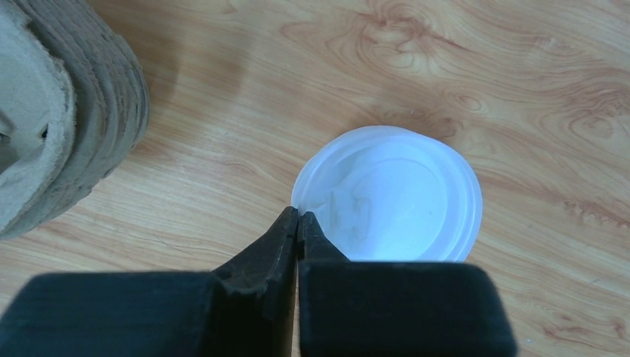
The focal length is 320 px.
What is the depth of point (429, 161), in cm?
15.3
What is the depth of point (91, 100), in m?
0.11
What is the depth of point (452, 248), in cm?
16.3
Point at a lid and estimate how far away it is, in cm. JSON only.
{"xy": [388, 187], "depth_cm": 15.3}
